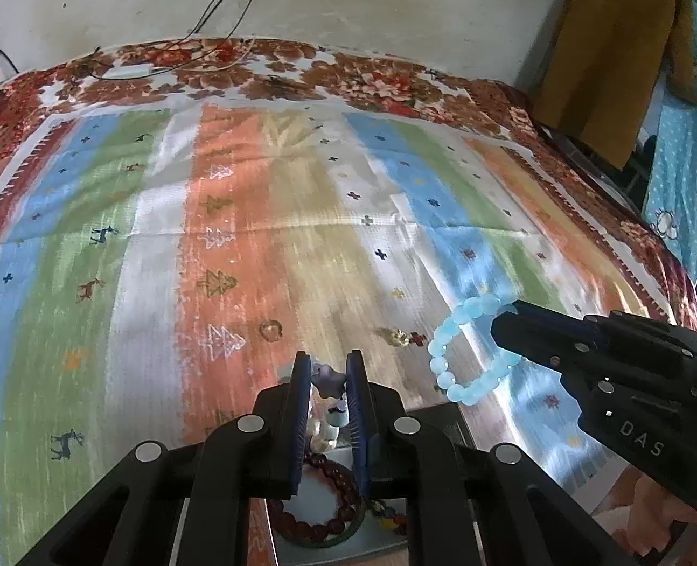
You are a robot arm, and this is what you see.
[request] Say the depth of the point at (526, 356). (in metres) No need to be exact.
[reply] Roughly 0.14 m from the viewpoint.
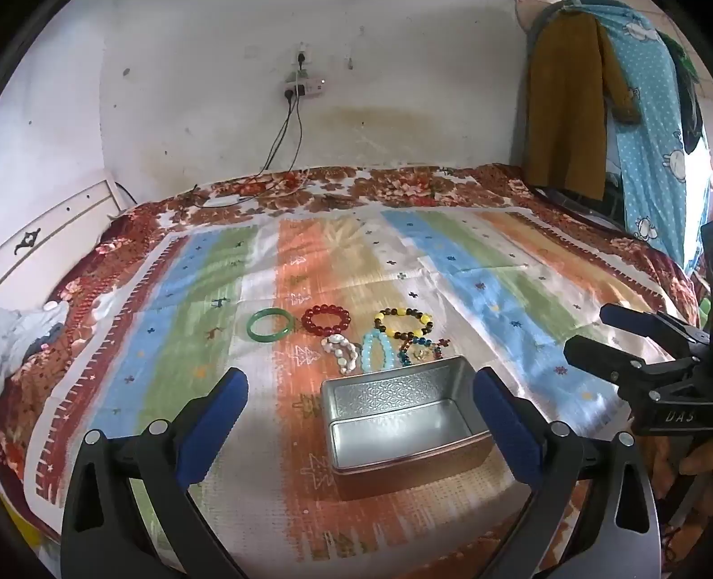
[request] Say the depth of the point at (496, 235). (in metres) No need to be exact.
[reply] Roughly 0.73 m from the viewpoint.
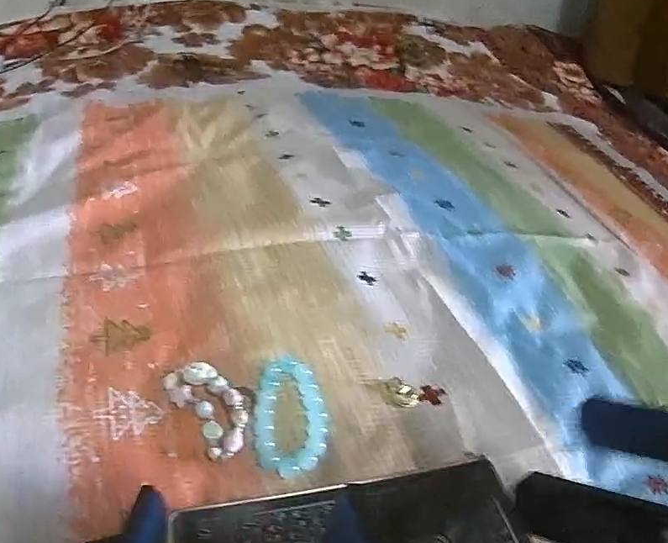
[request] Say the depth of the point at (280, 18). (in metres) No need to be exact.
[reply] Roughly 0.97 m from the viewpoint.
